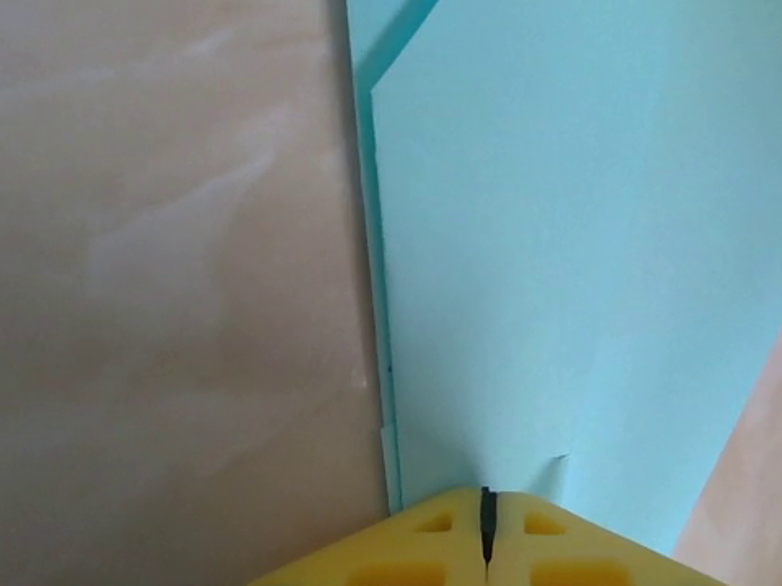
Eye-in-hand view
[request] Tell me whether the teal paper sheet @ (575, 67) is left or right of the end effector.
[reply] Right
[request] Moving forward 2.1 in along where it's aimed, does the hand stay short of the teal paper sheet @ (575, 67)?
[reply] No
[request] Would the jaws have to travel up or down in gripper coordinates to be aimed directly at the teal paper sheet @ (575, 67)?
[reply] Up
